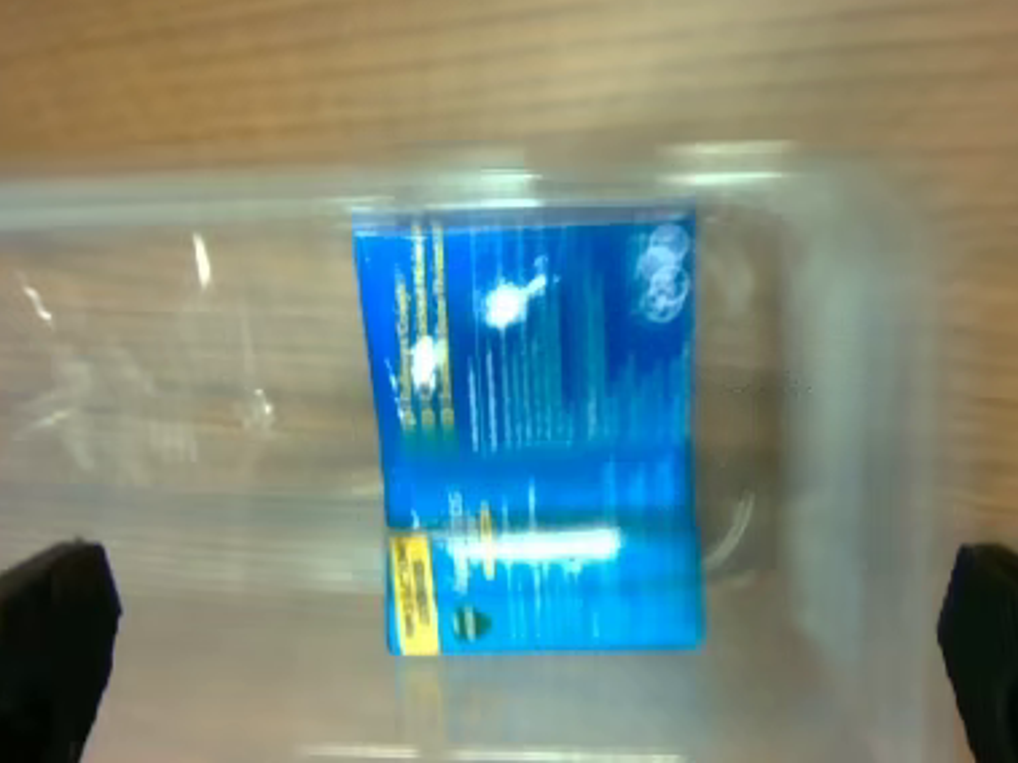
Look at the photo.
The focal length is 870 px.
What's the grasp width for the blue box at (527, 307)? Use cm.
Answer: Looks like 7.4 cm.
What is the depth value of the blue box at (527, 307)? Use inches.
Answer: About 8.1 in from the camera.
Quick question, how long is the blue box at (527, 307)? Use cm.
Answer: Roughly 10.7 cm at its longest.
